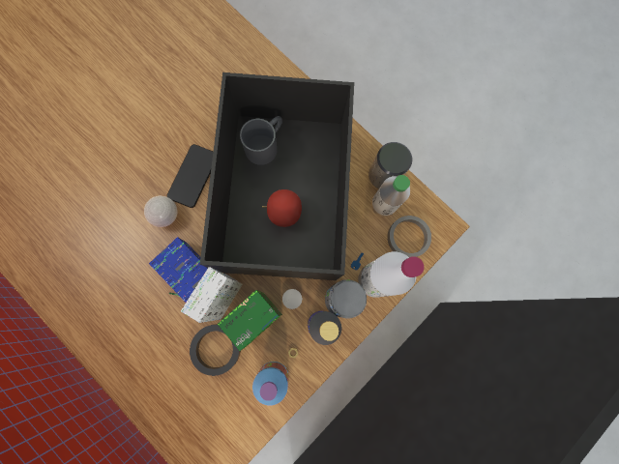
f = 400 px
Q: distance between the bottle at (325, 328) and the ball at (161, 211), in centimeters? A rough figure will do.
Answer: 44
What's the depth to the ball at (161, 211), in centimeters? A rough figure will do.
Answer: 83
Give me the range from the camera to point (18, 334). [centimeters] A rough figure will do.
Answer: 80
Need depth of the bottle at (325, 328) from the camera. [centimeters] A rough figure will do.
Answer: 64
I want to know how far point (374, 115) is from the camera. [centimeters] A rough figure will do.
Answer: 175
Under 400 cm from the camera, point (432, 145)? True or false?
Answer: true
Checking: how far is point (279, 181) from point (169, 222), in centimeters? A rough figure will do.
Answer: 26
